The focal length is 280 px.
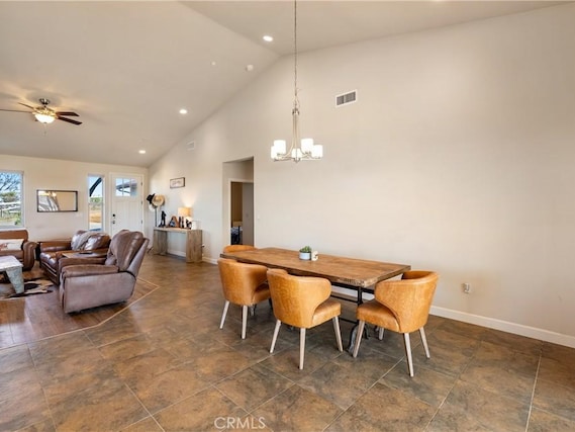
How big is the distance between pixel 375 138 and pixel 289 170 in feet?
5.71

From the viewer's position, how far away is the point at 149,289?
490 centimetres

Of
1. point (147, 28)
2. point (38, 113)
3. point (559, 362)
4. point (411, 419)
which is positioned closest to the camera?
point (411, 419)

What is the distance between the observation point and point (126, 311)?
3915mm

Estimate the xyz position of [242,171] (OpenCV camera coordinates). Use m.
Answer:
(-1.15, -1.14, 7.23)

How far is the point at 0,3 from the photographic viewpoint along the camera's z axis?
3.45 m

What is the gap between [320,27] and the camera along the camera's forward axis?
4.05 metres

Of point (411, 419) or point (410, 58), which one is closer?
point (411, 419)

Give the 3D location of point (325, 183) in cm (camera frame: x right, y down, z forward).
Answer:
(65, -55, 475)

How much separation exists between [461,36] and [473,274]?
2.89 m

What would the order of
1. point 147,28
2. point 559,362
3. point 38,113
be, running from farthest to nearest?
1. point 38,113
2. point 147,28
3. point 559,362

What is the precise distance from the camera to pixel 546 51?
2923 millimetres

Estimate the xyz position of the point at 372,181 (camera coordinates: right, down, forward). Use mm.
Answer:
(1265, -512, 4191)

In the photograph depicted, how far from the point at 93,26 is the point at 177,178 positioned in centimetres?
470

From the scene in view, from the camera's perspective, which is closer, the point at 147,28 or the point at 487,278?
the point at 487,278

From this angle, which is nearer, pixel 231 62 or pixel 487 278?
pixel 487 278

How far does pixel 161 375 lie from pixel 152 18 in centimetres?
451

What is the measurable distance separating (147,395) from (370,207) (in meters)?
3.43

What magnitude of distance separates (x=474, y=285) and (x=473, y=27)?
3077 millimetres

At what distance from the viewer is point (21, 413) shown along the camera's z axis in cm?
197

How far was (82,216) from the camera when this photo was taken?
8.55m

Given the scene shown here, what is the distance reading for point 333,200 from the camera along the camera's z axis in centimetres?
465

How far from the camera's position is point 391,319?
8.07 feet
